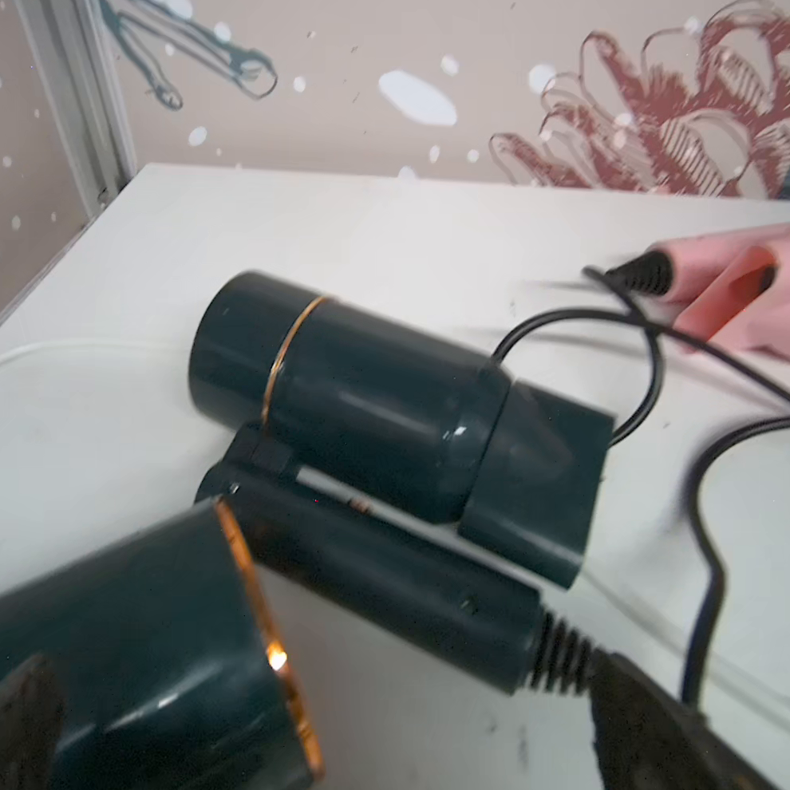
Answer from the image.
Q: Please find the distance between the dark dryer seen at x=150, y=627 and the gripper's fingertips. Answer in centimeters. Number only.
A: 4.8
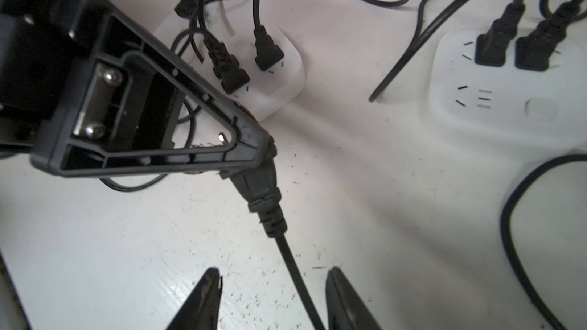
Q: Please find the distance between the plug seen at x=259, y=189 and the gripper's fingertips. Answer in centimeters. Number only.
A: 3.4
